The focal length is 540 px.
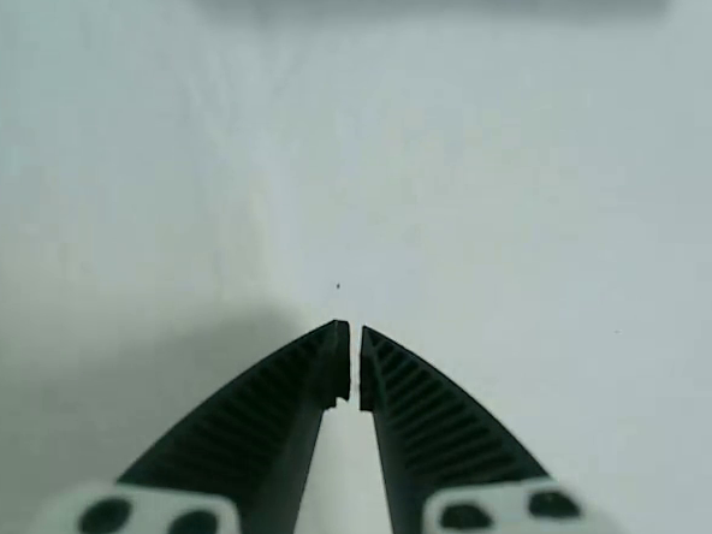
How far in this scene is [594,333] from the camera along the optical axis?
0.522 feet

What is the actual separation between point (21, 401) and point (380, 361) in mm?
83

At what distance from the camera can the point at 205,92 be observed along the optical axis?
0.14 m

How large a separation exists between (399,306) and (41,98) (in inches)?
4.09

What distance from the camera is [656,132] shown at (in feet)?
0.57

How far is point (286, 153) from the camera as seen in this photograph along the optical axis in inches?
5.80

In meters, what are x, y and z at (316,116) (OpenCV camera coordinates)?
(-0.011, -0.042, 0.150)

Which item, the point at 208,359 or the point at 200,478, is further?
the point at 208,359

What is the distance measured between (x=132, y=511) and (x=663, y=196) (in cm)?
16.9

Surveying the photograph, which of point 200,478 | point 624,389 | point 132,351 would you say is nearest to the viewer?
point 200,478

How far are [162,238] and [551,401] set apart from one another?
0.11 m

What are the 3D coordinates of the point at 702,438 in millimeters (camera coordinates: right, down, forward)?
(106, 52, 162)

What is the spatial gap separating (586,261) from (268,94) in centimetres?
10.4

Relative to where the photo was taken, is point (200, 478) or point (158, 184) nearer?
point (200, 478)

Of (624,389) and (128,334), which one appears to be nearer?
(128,334)

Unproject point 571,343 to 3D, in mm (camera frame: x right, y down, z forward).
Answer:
(63, 22, 157)

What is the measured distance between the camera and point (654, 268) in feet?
0.55

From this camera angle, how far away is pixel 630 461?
15.6cm

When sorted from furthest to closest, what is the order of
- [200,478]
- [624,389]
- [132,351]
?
[624,389] → [132,351] → [200,478]

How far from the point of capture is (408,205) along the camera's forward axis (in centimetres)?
15.2

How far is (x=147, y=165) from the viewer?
14.0 centimetres

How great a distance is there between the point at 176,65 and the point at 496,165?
0.09 meters

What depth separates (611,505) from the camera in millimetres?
153
